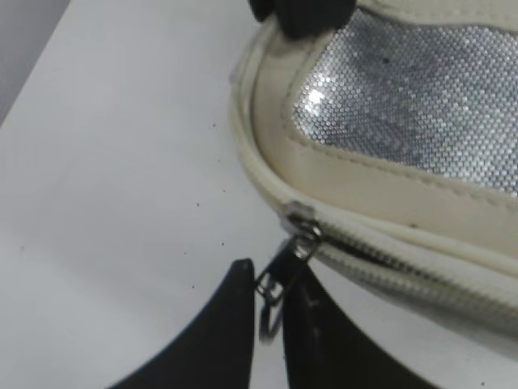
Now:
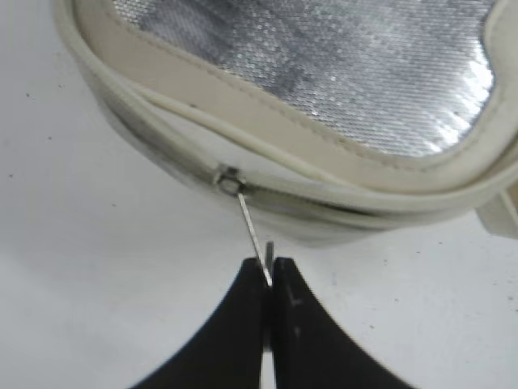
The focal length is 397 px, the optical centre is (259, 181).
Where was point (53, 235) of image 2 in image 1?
hidden
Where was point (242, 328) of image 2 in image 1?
on the gripper
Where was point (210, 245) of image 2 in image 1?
[406, 351]
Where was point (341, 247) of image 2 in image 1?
out of view
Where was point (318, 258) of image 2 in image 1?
out of view
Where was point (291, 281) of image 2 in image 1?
on the gripper
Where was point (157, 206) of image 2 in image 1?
hidden
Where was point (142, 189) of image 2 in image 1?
hidden
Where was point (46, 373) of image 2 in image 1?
out of view
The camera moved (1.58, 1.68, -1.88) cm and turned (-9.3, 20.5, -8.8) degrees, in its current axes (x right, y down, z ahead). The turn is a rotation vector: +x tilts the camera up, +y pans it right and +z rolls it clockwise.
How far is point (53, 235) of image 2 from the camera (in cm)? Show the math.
Match in image 1: hidden, so can't triangulate
Depth by eye ≈ 24.8 cm
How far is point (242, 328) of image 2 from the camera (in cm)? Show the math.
Match in image 1: it moves with the camera, so can't triangulate
Depth by eye ≈ 8.0 cm
